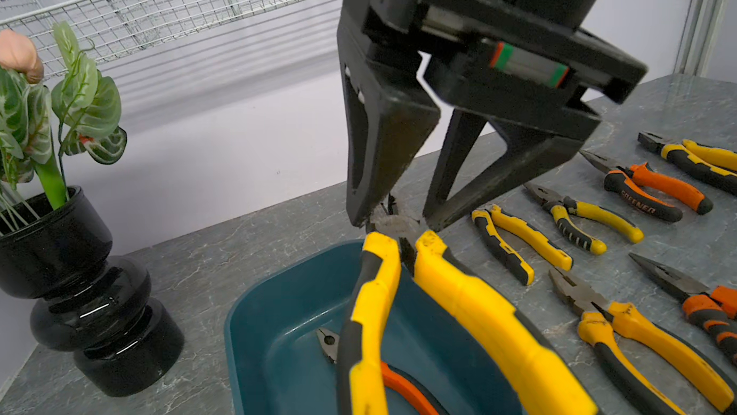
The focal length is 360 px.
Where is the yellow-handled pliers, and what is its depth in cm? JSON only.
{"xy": [560, 206], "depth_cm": 41.7}
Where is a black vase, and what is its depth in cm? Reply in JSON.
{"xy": [95, 317], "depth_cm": 32.6}
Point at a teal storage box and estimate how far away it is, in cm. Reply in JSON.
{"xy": [280, 368], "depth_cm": 34.3}
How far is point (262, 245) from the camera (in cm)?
53.5
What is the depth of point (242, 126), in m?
0.586
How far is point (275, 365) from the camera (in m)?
0.349
